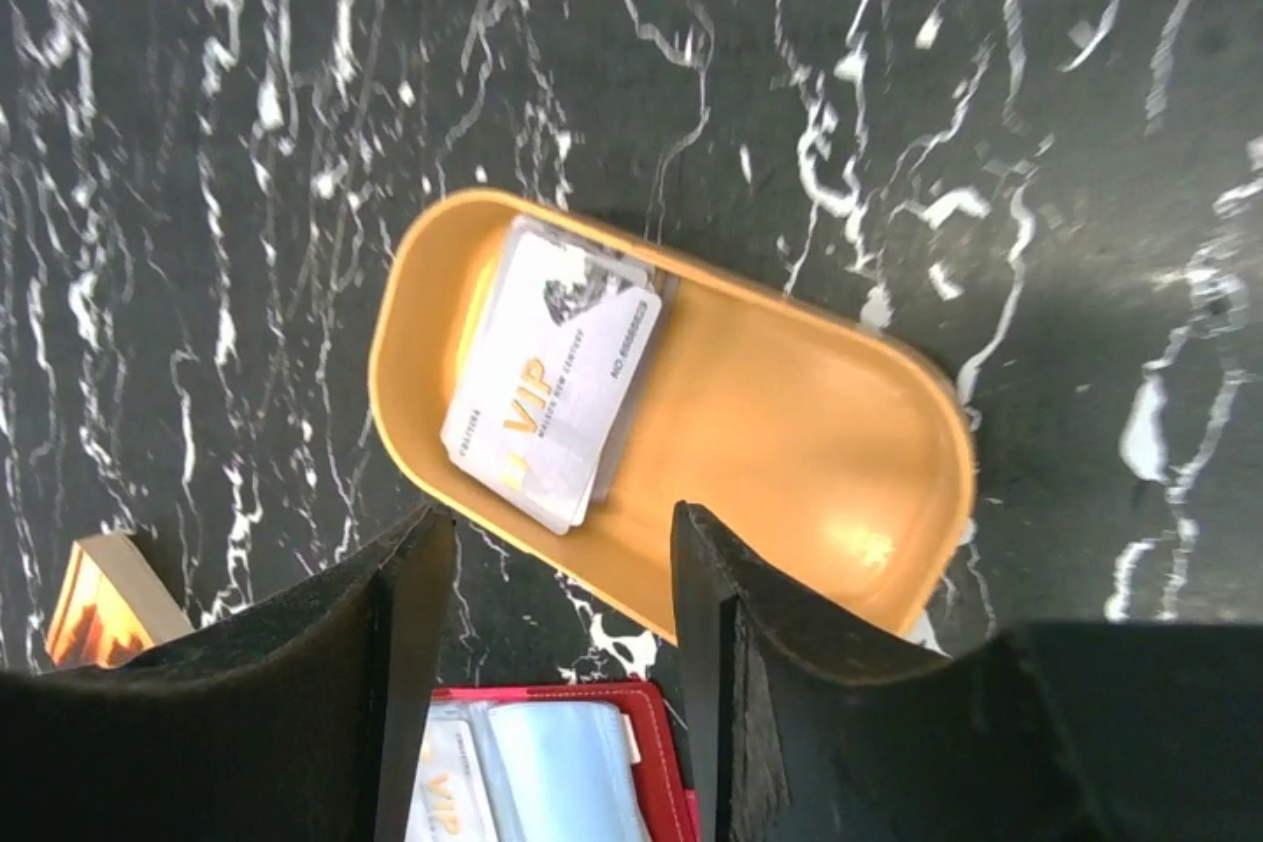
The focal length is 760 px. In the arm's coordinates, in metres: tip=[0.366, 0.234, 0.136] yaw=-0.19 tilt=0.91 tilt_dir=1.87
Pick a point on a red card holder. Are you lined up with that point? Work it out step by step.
Red card holder: pixel (635, 697)
Where the gripper would land, going straight down: (746, 452)
Error right in the picture ≈ -0.042 m
Error up in the picture ≈ -0.093 m
Picture right, in the arm's axes = (cos(yaw), sin(yaw)) = (cos(-0.19), sin(-0.19)) = (0.982, -0.189)
Picture up, in the arm's axes = (-sin(yaw), cos(yaw)) = (0.189, 0.982)
Move = error right * picture right + error up * picture up = -0.042 * (0.982, -0.189) + (-0.093) * (0.189, 0.982) = (-0.059, -0.083) m
Target = tip + move = (0.366, 0.234) + (-0.059, -0.083) = (0.307, 0.151) m
Distance to move = sqrt((-0.059)^2 + (-0.083)^2) = 0.102 m
Lined up (within 0.02 m)? 0.102 >= 0.02, so no
